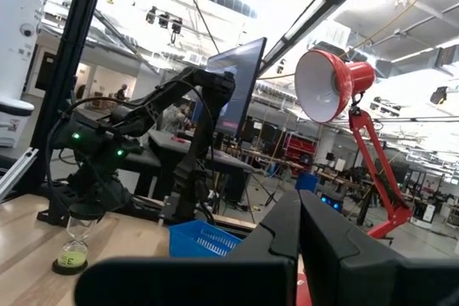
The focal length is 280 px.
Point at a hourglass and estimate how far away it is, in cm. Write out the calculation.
Pixel: (70, 263)
Endpoints: (67, 274), (88, 205)
Size in the image = √((88 - 67)² + (274 - 205)²) = 72 px
Real size ≈ 10.7 cm
Depth = focal length × real size / size in the image = 280 × 10.7 / 72 = 41.6 cm
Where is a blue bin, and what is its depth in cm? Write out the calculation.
Pixel: (189, 245)
Endpoints: (169, 238), (238, 238)
Size in the image = 238 - 169 = 69 px
Real size ≈ 14.9 cm
Depth = focal length × real size / size in the image = 280 × 14.9 / 69 = 60.5 cm
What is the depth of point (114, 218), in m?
0.661
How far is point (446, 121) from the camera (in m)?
4.675
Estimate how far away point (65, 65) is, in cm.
64.3
